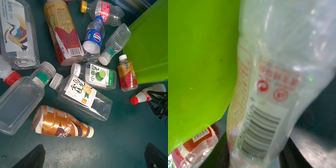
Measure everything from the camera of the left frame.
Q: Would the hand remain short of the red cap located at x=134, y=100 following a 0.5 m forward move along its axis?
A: no
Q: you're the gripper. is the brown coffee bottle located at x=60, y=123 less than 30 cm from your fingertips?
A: yes
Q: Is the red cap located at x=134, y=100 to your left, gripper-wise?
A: no
